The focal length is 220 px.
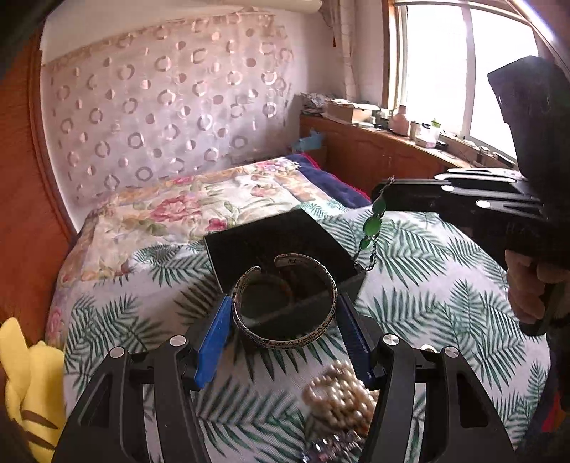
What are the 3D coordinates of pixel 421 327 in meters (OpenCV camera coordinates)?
(0.153, 0.096, 0.197)

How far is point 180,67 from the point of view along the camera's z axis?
1.195m

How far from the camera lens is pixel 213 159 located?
184.6 centimetres

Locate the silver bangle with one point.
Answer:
(284,301)

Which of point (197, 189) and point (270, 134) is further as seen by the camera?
point (270, 134)

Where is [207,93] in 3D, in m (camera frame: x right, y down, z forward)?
(-0.649, -1.260, 1.456)

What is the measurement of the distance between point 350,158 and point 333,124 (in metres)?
0.348

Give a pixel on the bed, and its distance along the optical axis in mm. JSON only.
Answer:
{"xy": [428, 285], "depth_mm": 243}

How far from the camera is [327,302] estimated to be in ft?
0.587

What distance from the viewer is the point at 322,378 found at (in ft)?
0.537

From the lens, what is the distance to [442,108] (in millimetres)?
1135

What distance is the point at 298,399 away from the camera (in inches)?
5.99

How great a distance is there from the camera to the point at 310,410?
0.144 meters

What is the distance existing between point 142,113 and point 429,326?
2.059 meters

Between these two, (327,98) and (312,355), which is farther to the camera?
(327,98)

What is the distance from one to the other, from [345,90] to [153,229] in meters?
1.948

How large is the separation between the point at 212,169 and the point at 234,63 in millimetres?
1030

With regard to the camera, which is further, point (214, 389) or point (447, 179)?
point (214, 389)

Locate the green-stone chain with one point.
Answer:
(372, 228)

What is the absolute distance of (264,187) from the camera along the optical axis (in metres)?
1.094
